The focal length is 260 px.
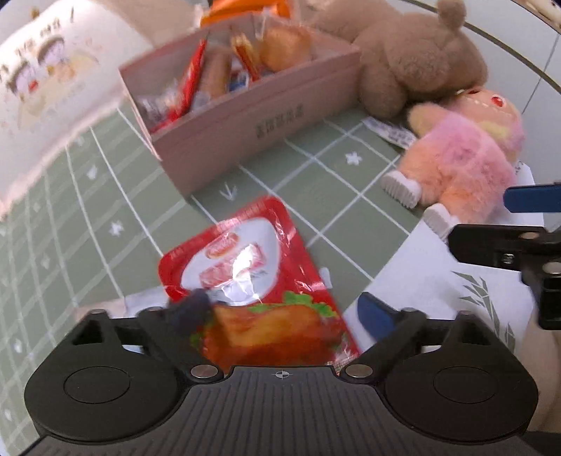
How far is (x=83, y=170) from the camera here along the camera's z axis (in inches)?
9.51

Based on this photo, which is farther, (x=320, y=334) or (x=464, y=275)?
(x=464, y=275)

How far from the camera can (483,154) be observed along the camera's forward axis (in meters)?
0.147

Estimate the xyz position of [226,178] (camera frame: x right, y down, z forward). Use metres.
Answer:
(-0.046, -0.044, 0.212)

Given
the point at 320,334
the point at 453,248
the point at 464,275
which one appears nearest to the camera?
the point at 453,248

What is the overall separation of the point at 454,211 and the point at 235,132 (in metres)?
0.173

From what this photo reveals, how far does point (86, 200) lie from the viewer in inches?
8.60

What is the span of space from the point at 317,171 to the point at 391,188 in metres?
0.061

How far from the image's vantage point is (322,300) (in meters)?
0.153

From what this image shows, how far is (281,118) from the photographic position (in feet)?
0.664

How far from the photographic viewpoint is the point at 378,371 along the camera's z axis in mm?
59

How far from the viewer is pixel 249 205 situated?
0.198 meters

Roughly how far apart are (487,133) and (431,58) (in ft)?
0.243

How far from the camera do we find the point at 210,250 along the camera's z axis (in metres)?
0.165

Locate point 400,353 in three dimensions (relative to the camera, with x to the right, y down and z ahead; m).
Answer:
(0.036, 0.037, 0.067)

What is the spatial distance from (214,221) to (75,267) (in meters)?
0.144

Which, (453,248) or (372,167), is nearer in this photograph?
(453,248)
